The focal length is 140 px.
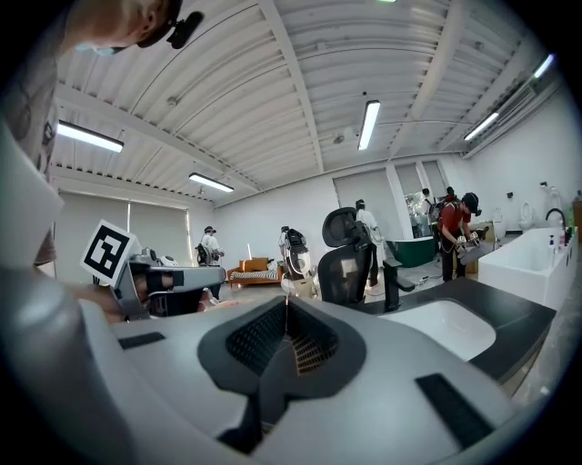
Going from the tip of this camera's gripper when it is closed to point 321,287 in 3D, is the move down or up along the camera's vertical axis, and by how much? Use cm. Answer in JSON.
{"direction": "down", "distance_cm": 19.2}

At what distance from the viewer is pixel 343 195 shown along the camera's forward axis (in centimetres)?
354.8

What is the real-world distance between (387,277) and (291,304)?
19.60 inches

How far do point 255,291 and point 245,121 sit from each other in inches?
134.29

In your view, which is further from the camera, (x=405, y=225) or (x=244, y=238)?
(x=244, y=238)

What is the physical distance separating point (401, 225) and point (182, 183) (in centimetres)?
581.8

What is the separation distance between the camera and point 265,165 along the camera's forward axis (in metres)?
3.051

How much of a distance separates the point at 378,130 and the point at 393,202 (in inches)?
75.80

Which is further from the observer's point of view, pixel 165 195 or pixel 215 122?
pixel 165 195

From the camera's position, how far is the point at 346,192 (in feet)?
11.573

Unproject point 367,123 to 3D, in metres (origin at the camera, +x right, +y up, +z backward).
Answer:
(1.156, 1.626, -1.593)

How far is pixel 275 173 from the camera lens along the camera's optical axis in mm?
3470

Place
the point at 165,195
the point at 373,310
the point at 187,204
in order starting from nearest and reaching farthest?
1. the point at 373,310
2. the point at 165,195
3. the point at 187,204

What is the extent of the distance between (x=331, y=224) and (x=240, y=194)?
412.1cm

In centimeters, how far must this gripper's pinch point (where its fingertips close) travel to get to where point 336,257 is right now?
50.0

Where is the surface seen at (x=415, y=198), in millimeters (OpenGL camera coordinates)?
(3426, 897, -2984)

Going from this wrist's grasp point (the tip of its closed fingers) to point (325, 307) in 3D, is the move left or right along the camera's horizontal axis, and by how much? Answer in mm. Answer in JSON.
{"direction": "right", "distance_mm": 30}

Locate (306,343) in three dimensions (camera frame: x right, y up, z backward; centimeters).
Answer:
(1.0, -7.8, -7.9)

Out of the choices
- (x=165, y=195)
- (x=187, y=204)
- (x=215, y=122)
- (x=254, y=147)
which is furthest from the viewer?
(x=187, y=204)

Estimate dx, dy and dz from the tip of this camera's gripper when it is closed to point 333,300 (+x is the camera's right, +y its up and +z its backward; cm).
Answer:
(19.8, -26.2, -46.4)

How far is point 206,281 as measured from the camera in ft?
0.535

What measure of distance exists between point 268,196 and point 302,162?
1.475 m

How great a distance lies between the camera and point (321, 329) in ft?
0.222

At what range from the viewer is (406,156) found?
9.667ft

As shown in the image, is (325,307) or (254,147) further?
(254,147)

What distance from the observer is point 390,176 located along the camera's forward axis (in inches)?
124.79

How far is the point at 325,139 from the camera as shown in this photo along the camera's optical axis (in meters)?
2.407
